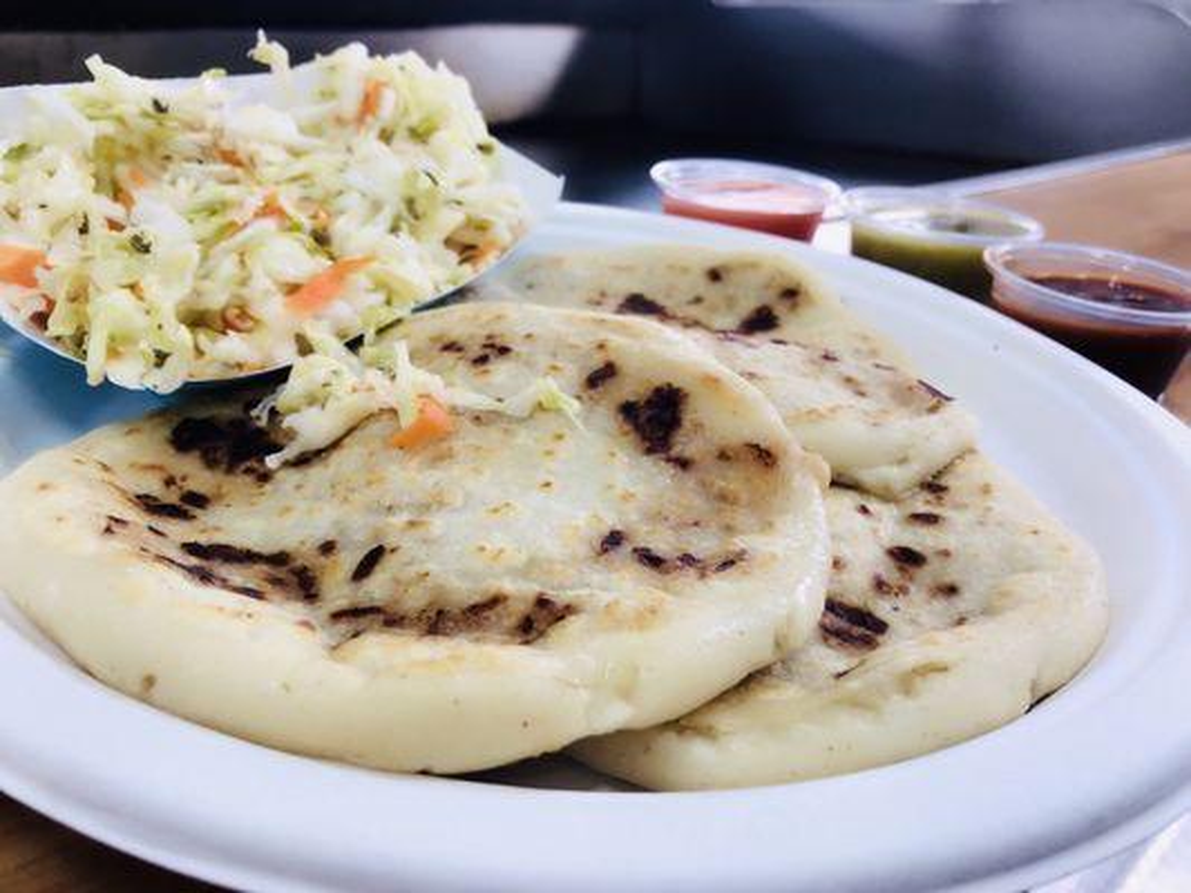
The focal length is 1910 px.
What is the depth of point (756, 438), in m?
0.382
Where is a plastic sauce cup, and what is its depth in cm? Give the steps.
Pixel: (935, 235)
Edge pixels: (850, 219), (1037, 239)
Apparent span = sqrt((1037 - 850)^2 + (239 - 219)^2) = 188 px
Actual span ≈ 5.8 cm
Distance = focal length * actual span / apparent span = 1910 * 5.8 / 188 = 58.9 cm
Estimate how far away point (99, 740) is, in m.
0.307
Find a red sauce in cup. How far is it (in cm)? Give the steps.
Pixel: (745, 195)
Edge pixels: (655, 181), (825, 208)
Apparent span = sqrt((825 - 655)^2 + (208 - 181)^2) = 172 px
Actual span ≈ 5.5 cm
Distance = focal length * actual span / apparent span = 1910 * 5.5 / 172 = 61.1 cm
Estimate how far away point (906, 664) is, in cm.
34.4
